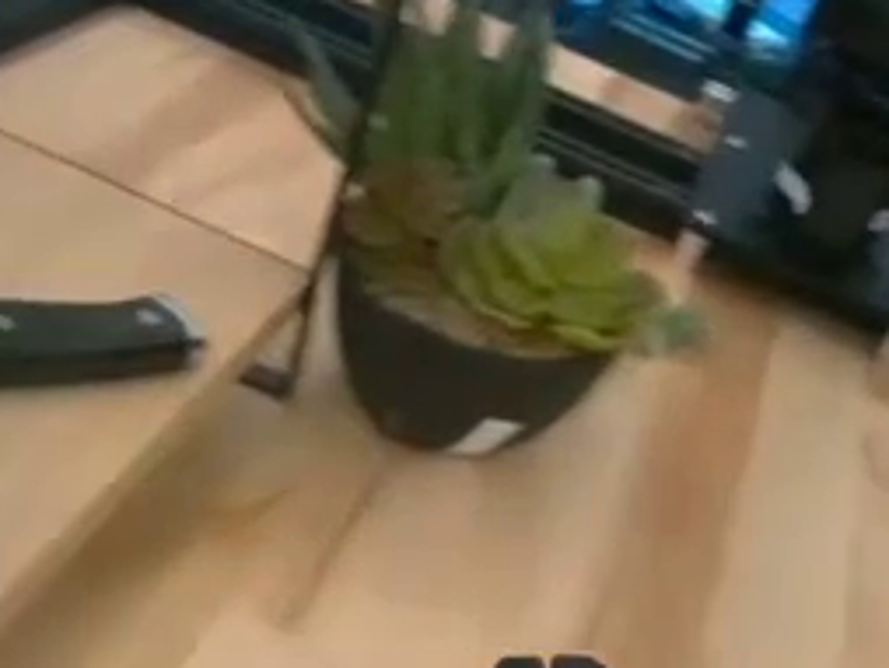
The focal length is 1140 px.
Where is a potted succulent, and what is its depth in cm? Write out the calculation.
Position in the image: (495, 288)
Edge pixels: (385, 67), (555, 419)
Size in pixels = sqrt((555 - 385)**2 + (419 - 67)**2) = 391 px
Actual size ~ 12.1 cm
Distance from the camera = focal length * actual size / size in pixels = 1140 * 12.1 / 391 = 35.3 cm
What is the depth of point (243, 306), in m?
0.333
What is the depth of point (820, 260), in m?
0.526
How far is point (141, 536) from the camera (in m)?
0.320
